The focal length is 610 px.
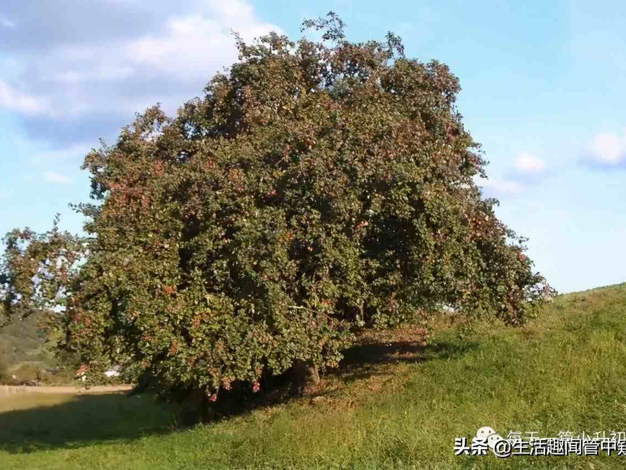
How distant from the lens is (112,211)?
13.6m

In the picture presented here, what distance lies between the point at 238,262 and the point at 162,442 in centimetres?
624

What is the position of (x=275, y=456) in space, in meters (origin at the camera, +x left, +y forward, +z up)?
(0.67, 10.86, -3.94)

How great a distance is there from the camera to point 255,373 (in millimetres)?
12586

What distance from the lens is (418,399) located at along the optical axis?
522 inches

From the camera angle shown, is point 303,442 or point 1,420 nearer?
point 303,442

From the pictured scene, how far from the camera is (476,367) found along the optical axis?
14568 mm

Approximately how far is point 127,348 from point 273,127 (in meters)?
5.72

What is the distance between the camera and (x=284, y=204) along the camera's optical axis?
12.3m

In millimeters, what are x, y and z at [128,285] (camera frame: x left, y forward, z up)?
(3680, 12084, -1010)

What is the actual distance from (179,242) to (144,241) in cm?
75

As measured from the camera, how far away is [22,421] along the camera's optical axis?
92.0 feet

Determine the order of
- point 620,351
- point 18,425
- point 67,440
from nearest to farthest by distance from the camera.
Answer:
point 620,351 < point 67,440 < point 18,425

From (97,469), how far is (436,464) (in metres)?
7.96

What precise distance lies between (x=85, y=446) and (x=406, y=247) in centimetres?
1088

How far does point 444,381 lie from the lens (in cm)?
1410

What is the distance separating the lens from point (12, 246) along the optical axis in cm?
1314

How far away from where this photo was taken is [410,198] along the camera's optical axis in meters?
12.2

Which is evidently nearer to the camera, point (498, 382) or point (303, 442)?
point (303, 442)

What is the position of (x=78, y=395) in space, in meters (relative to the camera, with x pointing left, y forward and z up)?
(15.79, 40.66, -10.81)

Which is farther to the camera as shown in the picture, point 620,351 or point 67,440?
point 67,440

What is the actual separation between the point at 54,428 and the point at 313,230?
19.2 meters

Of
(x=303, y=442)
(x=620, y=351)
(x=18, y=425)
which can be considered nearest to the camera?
(x=303, y=442)
